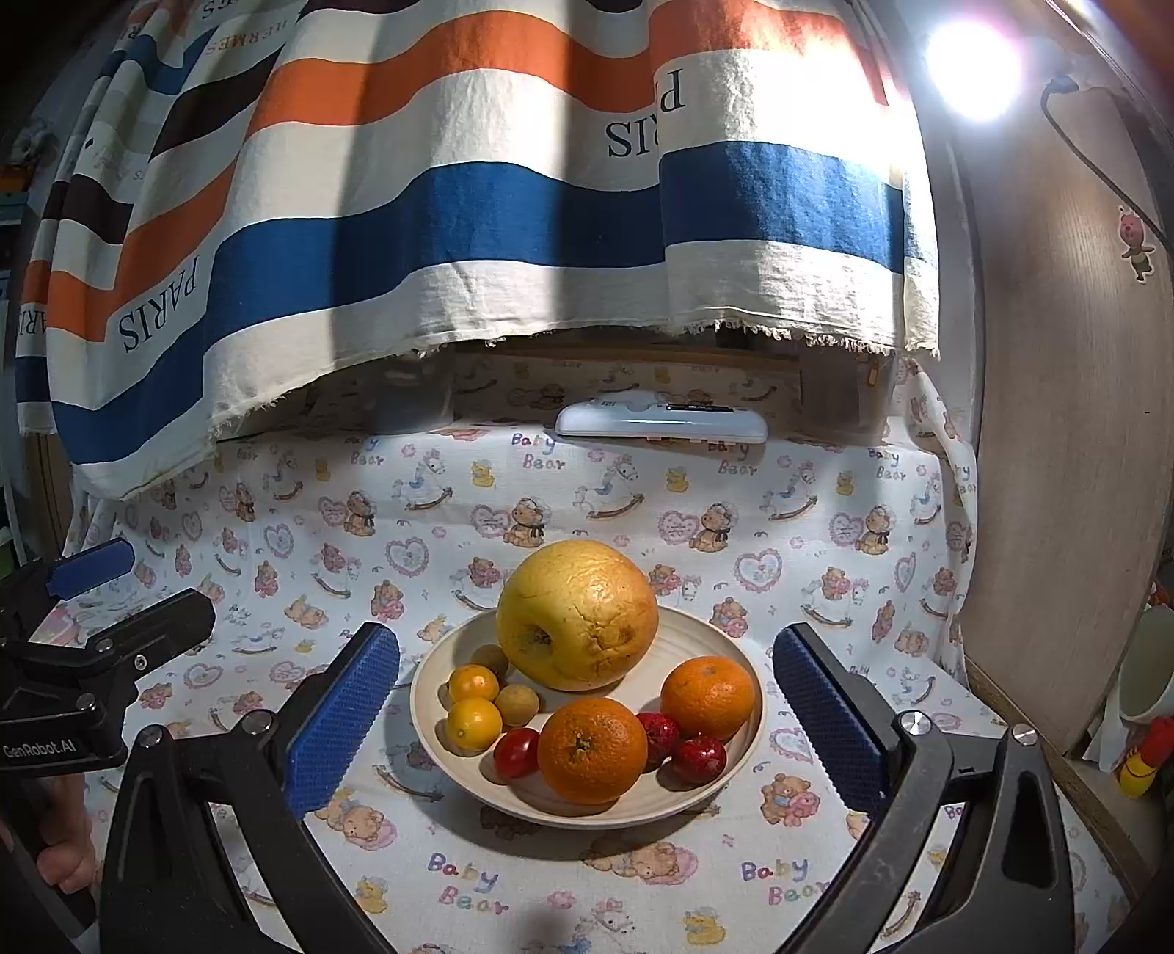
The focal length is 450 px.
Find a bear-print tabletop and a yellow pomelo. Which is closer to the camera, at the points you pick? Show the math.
Bear-print tabletop: pixel (514, 507), depth ≈ 31.0 cm
Yellow pomelo: pixel (578, 615), depth ≈ 21.8 cm
Comparison: 21.8 < 31.0
Closer: yellow pomelo
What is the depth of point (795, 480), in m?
0.298
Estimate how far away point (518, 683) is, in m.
0.256
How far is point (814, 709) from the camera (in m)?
0.080
